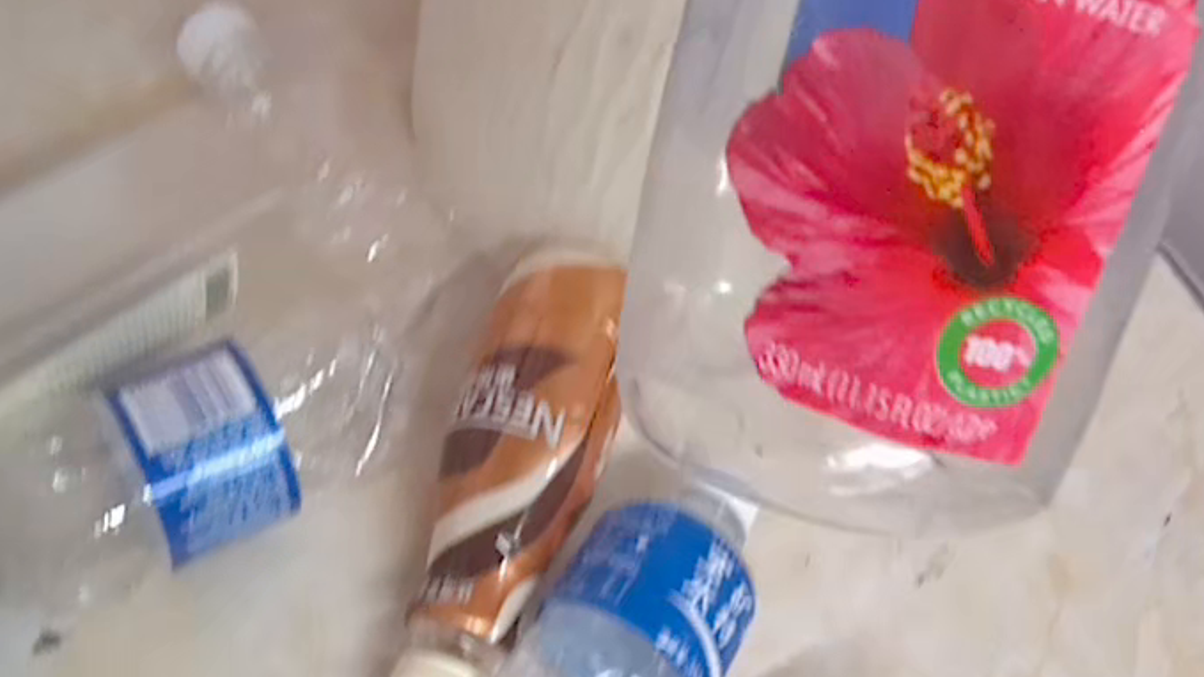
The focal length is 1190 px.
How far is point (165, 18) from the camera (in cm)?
50.2
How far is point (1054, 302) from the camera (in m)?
0.122
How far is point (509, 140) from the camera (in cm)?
43.5
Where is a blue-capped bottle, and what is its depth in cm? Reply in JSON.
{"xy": [144, 474], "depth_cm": 34.8}
